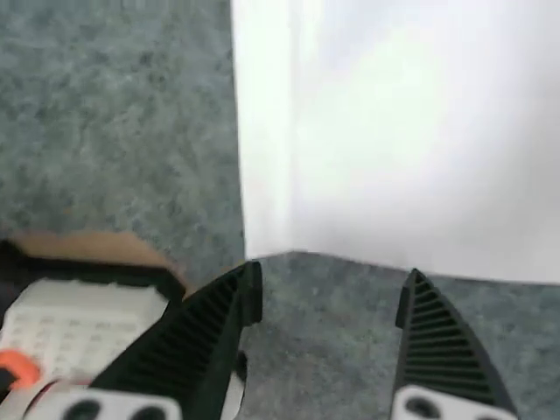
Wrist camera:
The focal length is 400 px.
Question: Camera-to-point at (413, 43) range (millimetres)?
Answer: 103 mm.

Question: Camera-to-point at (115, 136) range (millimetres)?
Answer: 125 mm.

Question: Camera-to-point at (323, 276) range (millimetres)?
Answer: 146 mm.

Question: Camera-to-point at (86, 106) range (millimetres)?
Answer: 121 mm.

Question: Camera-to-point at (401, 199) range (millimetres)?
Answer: 127 mm.

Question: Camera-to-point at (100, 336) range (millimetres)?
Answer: 153 mm.

